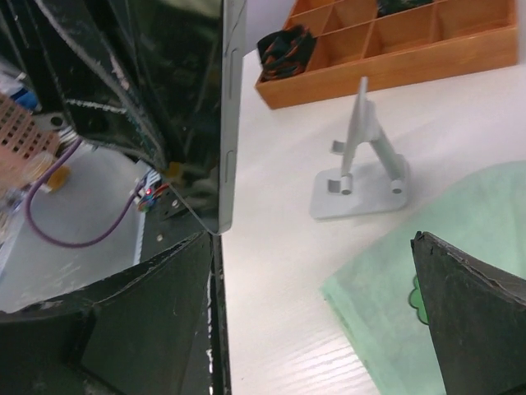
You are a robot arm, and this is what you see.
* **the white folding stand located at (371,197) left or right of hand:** right
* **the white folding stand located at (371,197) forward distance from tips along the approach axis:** 16 cm
